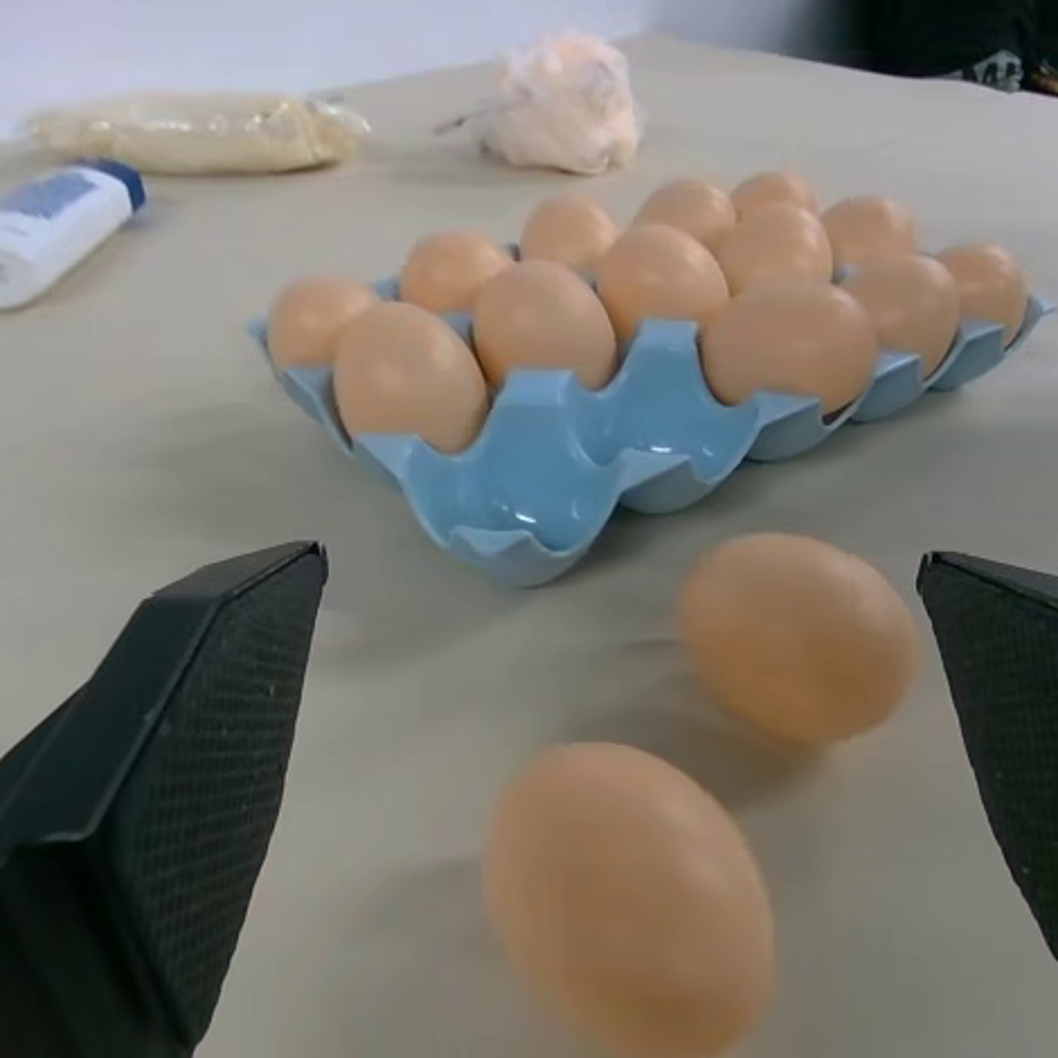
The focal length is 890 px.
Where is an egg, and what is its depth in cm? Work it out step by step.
Location: (624, 894)
Opposite edges: (507, 788), (760, 1018)
Size in pixels = sqrt((760 - 507)**2 + (1018 - 788)**2) = 342 px
True size ~ 4.9 cm
Depth = focal length * true size / size in pixels = 890 * 4.9 / 342 = 12.8 cm
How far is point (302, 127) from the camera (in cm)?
53.9
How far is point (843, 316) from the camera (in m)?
0.240
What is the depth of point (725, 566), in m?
0.179
